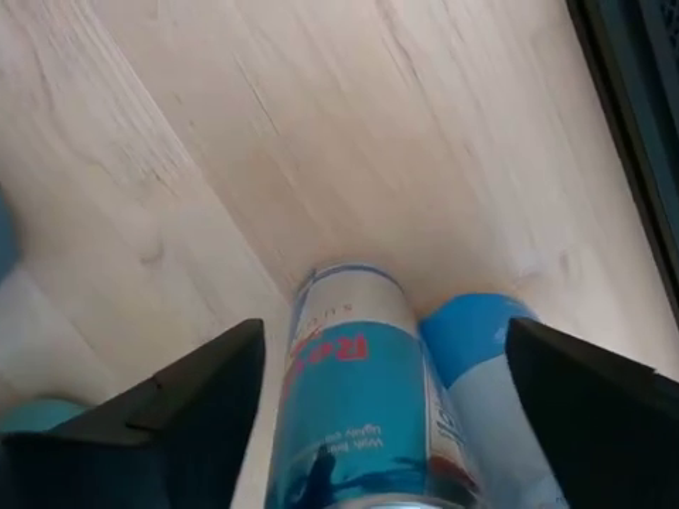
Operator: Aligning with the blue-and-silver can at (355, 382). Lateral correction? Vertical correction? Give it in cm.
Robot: 0.7 cm left; 1.2 cm down
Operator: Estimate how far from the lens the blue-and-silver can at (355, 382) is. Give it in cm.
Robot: 11.2 cm
